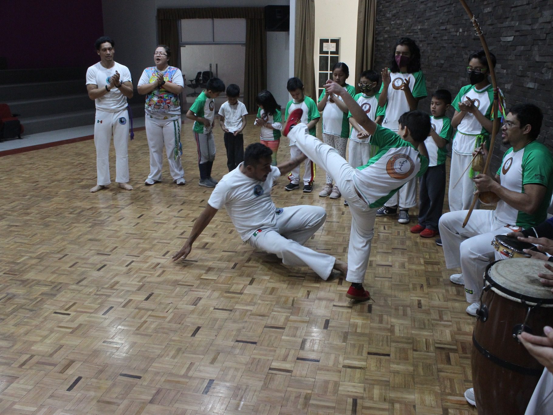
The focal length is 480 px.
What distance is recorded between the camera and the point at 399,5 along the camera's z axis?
31.5ft

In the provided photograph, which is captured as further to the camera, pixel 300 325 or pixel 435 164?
pixel 435 164

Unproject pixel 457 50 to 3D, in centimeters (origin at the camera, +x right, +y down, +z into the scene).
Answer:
(262, -228, 698)

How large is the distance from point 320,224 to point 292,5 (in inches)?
348

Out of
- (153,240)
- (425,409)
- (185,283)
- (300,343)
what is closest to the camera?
(425,409)

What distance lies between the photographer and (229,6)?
40.2 ft

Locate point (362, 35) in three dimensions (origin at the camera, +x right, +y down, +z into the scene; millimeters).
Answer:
(1994, -3956, 11132)

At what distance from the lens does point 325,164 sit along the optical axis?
3.20m

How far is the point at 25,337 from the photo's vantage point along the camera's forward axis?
2740 mm

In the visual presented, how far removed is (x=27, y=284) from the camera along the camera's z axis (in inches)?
132

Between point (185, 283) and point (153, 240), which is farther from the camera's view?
point (153, 240)

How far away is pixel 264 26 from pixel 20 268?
33.3 ft

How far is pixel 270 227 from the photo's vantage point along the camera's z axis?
12.1 ft

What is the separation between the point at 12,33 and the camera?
35.7 ft

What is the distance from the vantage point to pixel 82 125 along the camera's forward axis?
10.2 meters

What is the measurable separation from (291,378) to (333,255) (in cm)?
162

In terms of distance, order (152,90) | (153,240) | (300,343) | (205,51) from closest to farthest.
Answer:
(300,343)
(153,240)
(152,90)
(205,51)

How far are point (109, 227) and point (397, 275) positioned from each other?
2.59 metres

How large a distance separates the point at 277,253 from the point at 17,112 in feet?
26.0

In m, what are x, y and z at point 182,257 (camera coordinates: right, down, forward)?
(-0.72, 0.39, 3.75)

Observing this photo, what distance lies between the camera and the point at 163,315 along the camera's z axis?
2967mm

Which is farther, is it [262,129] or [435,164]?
[262,129]

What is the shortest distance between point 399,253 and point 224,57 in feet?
40.4
